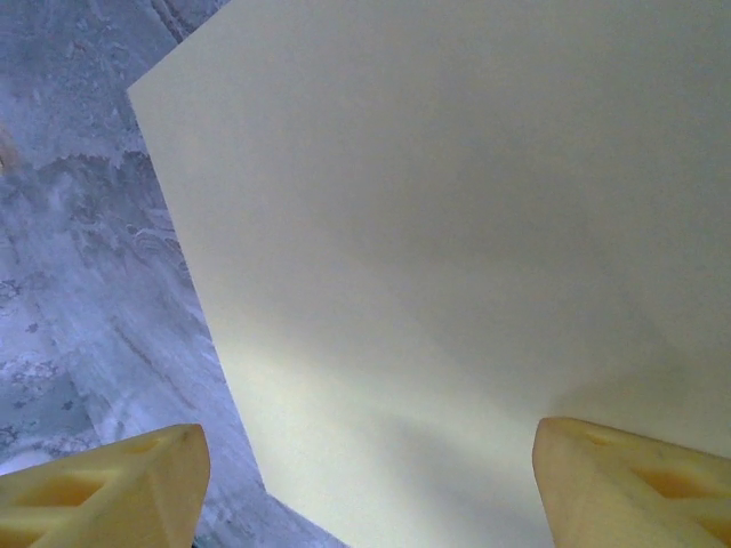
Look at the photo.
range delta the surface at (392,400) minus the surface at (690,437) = 5.3 cm
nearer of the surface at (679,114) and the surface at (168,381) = the surface at (679,114)
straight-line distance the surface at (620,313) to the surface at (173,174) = 16.1 cm
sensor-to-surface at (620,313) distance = 7.6 cm
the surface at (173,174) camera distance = 17.3 cm
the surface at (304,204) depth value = 12.5 cm
